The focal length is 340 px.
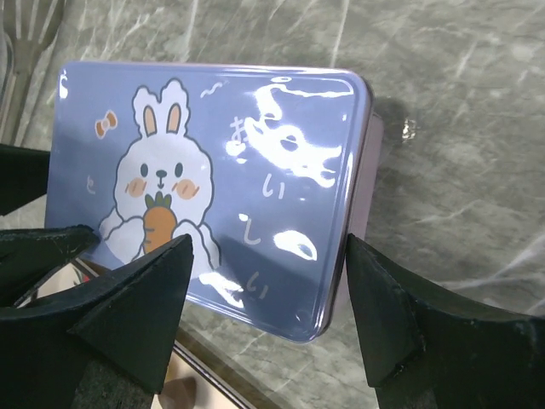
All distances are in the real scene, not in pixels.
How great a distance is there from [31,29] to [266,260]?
30.3 cm

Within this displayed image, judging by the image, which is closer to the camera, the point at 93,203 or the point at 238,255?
the point at 238,255

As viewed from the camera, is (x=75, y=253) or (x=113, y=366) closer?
(x=113, y=366)

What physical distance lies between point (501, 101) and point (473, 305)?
0.117 meters

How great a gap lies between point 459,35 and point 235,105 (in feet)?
0.362

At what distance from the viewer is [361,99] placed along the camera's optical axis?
12.2 cm

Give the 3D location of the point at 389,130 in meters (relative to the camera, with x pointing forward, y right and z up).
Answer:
(0.175, 0.058, 0.038)

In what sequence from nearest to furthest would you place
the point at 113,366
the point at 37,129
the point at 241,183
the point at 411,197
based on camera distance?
1. the point at 113,366
2. the point at 241,183
3. the point at 411,197
4. the point at 37,129

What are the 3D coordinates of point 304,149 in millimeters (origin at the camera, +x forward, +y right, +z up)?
(131, 10, 21)

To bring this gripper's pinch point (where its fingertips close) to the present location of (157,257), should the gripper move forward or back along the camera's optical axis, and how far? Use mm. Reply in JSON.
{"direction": "back", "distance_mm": 36}

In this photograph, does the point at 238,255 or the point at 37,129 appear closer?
the point at 238,255

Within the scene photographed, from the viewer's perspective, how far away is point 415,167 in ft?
0.560

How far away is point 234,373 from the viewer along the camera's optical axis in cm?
24.3

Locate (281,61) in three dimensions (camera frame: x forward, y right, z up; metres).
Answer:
(0.199, 0.001, 0.084)

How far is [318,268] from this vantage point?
0.133 m

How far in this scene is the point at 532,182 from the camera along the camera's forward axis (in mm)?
148

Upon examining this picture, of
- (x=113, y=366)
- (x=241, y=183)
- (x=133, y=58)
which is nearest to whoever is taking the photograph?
(x=113, y=366)

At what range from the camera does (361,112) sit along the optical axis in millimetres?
122

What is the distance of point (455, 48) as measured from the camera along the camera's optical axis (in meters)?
0.156

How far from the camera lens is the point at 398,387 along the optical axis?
82 millimetres

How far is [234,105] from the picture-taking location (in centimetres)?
14.3

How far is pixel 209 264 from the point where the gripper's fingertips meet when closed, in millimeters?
30

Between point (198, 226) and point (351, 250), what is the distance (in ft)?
0.234

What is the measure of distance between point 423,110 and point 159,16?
0.197m

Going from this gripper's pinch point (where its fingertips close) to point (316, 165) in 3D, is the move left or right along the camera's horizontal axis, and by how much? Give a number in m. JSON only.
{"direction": "right", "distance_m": 0.020}

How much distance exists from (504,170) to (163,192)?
0.163 metres

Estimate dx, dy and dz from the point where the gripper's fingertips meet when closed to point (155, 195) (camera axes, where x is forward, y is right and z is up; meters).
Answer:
(0.020, -0.057, 0.022)
